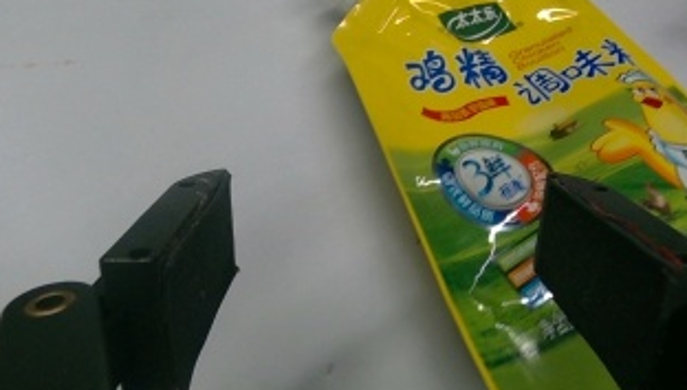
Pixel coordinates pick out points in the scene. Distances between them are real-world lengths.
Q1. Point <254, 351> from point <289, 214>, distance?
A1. It comes to 4.7 centimetres.

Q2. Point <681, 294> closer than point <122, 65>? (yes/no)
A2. Yes.

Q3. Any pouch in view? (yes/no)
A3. Yes.

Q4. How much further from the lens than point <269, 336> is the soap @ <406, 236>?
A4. This photo doesn't show any soap.

